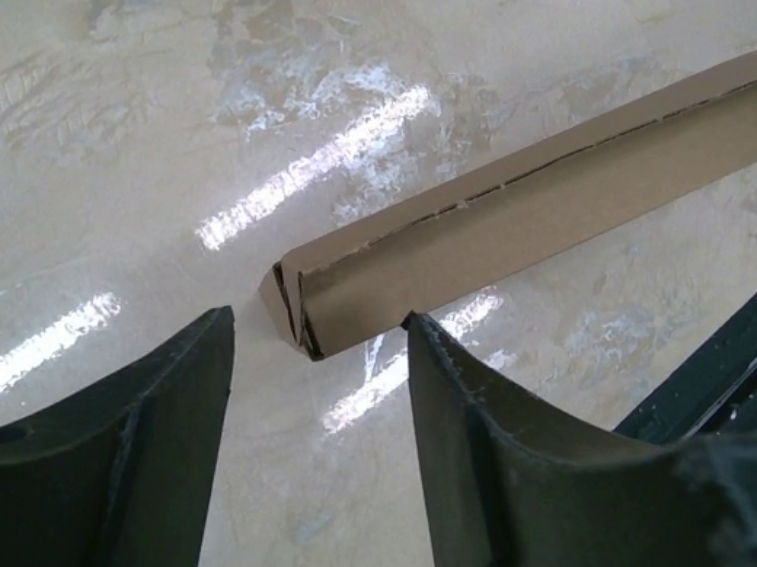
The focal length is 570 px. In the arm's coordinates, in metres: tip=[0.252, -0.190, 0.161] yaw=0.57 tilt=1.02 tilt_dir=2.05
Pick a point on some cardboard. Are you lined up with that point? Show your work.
Cardboard: at (342, 288)
Spot straight below the gripper: (303, 321)
Offset right in the picture ≈ 0.012 m
Offset up in the picture ≈ 0.011 m
Picture right, in the arm's axes = (cos(yaw), sin(yaw)) = (cos(0.57), sin(0.57)) = (0.842, 0.540)
Picture up, in the arm's axes = (-sin(yaw), cos(yaw)) = (-0.540, 0.842)
Move = offset right × picture right + offset up × picture up = 0.012 × (0.842, 0.540) + 0.011 × (-0.540, 0.842) = (0.004, 0.016) m
New position = tip + move = (0.252, -0.190) + (0.004, 0.016) = (0.256, -0.174) m
Length of the move = √(0.004² + 0.016²) = 0.016 m
Lined up (within 0.02 m)? 0.016 < 0.02, so yes
